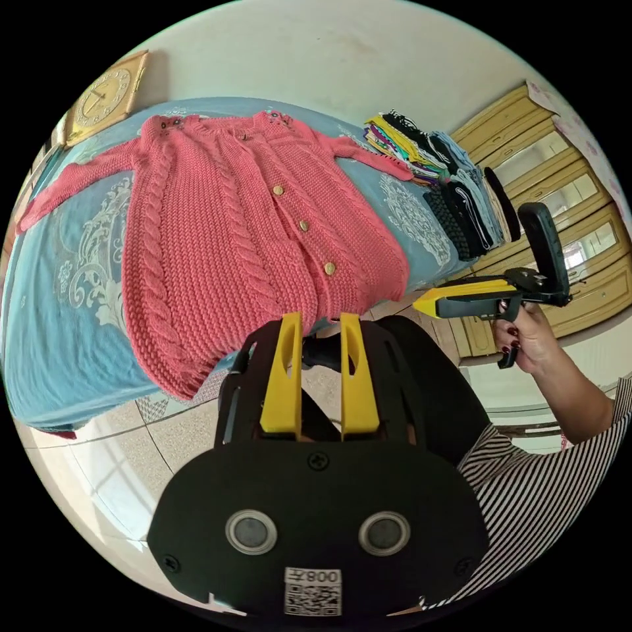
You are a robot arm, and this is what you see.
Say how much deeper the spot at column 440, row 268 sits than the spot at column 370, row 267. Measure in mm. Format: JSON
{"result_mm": 207}
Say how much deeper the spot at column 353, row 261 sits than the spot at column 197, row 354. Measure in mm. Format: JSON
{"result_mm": 115}
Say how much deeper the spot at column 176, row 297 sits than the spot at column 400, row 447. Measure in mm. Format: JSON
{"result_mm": 129}
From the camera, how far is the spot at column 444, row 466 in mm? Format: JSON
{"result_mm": 41}
